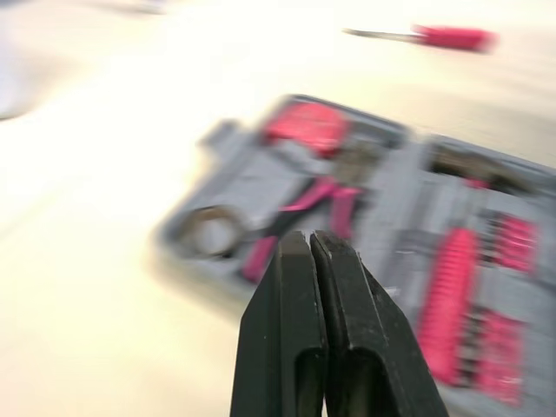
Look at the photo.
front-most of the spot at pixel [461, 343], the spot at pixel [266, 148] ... The spot at pixel [461, 343].
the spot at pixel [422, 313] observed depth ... 19.2 cm.
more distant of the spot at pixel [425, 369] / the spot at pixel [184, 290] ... The spot at pixel [184, 290].
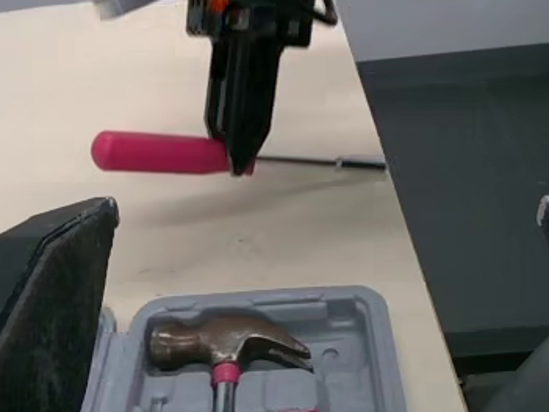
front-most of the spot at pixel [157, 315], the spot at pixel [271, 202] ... The spot at pixel [157, 315].
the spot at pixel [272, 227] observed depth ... 36.3 cm.
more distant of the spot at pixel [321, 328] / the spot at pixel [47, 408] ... The spot at pixel [321, 328].
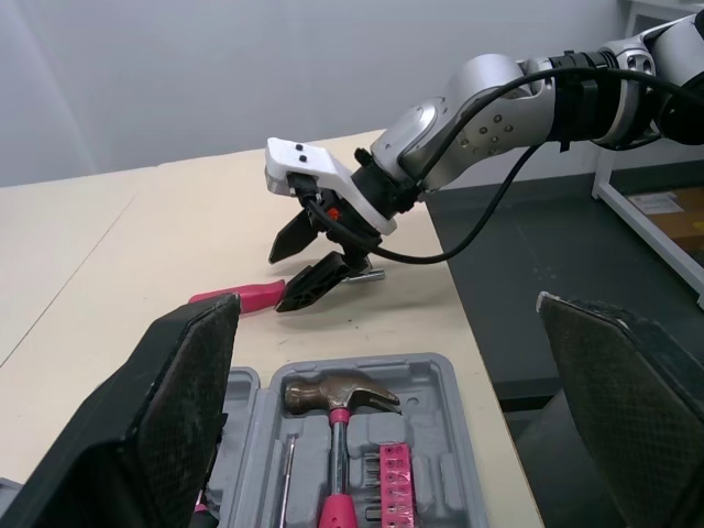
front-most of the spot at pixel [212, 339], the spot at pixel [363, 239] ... The spot at pixel [212, 339].
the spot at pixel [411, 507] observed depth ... 21.2 cm.
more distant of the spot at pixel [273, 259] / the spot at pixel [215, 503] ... The spot at pixel [273, 259].
